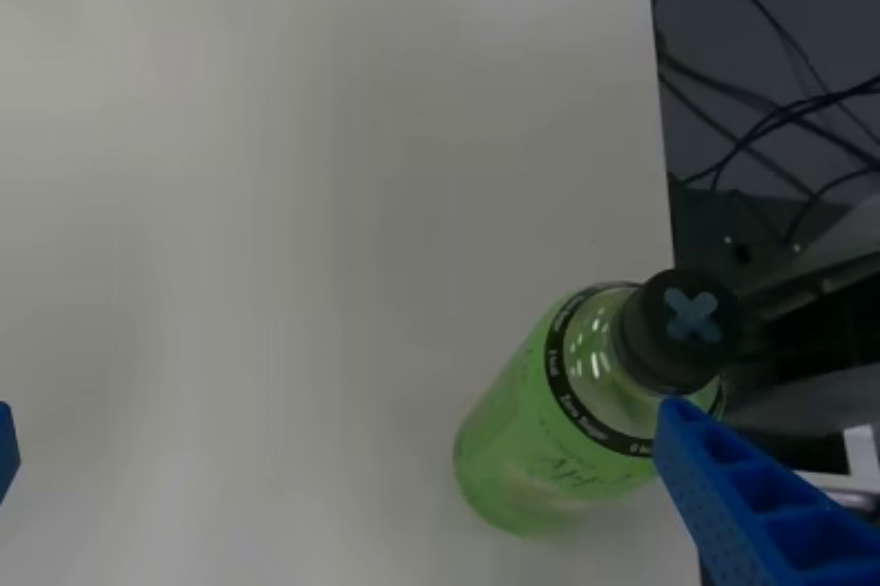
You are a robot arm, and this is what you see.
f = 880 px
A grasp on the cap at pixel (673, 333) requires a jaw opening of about 3.5 centimetres.
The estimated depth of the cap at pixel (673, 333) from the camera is 23.2 centimetres.
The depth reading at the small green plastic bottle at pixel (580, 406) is 26.4 centimetres.
